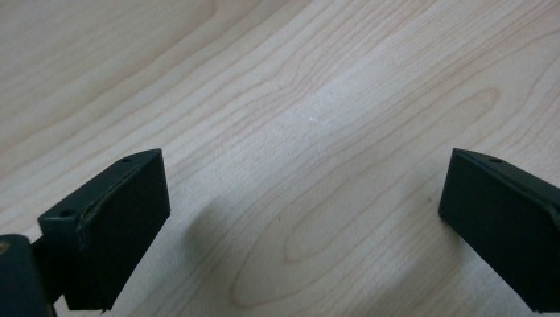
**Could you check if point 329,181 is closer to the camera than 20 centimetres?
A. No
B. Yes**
B. Yes

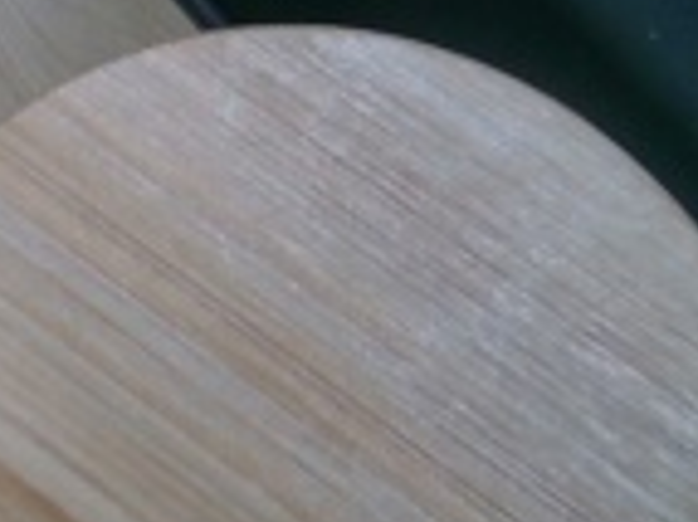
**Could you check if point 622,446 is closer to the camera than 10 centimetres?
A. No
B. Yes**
B. Yes

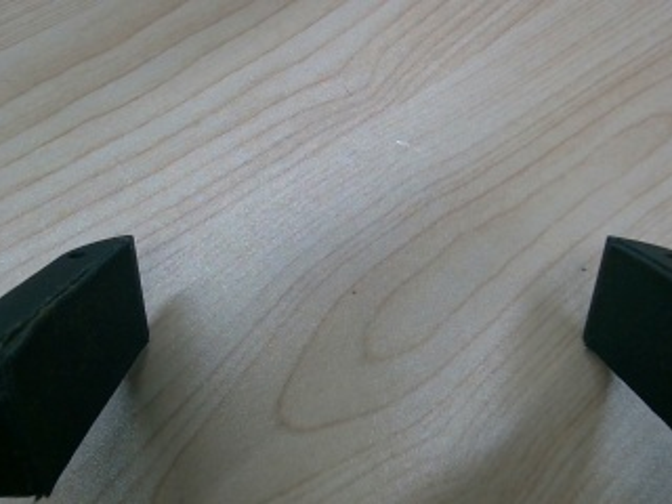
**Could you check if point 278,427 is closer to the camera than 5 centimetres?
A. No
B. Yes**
A. No

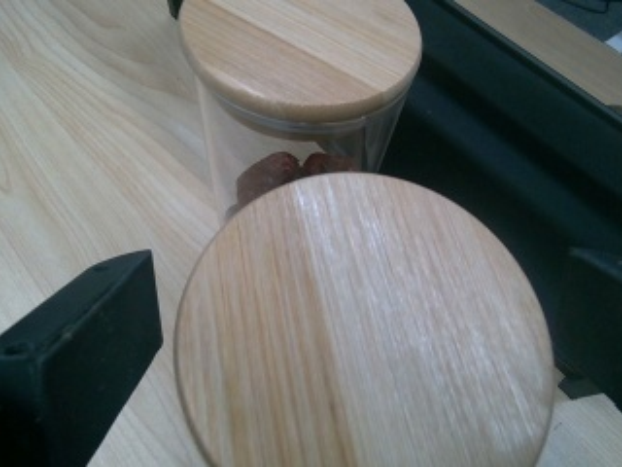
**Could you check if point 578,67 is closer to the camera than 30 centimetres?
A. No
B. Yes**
A. No

